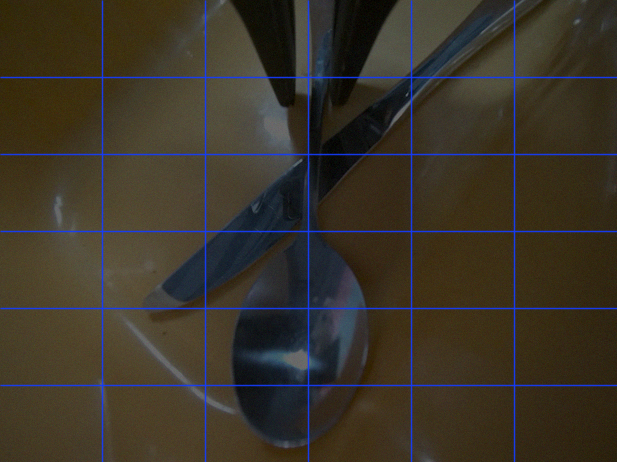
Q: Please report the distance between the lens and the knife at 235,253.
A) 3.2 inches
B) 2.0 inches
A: A
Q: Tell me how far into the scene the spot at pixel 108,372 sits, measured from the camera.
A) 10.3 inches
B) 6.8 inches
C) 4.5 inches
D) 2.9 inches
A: D
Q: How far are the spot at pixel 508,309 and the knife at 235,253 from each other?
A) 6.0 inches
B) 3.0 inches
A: B
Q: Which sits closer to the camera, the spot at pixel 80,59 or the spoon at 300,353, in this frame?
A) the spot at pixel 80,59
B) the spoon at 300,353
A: B
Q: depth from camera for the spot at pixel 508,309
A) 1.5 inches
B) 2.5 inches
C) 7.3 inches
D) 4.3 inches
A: B
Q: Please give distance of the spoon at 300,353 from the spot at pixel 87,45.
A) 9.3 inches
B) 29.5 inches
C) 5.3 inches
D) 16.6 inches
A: C
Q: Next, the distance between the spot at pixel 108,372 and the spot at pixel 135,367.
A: 0.3 inches
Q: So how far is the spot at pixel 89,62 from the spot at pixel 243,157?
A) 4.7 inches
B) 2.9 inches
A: B
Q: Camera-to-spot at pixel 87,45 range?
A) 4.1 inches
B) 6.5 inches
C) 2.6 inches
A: A
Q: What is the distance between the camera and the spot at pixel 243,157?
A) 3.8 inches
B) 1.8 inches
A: A
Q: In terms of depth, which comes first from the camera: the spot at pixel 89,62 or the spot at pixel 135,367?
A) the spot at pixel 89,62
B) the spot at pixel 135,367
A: B
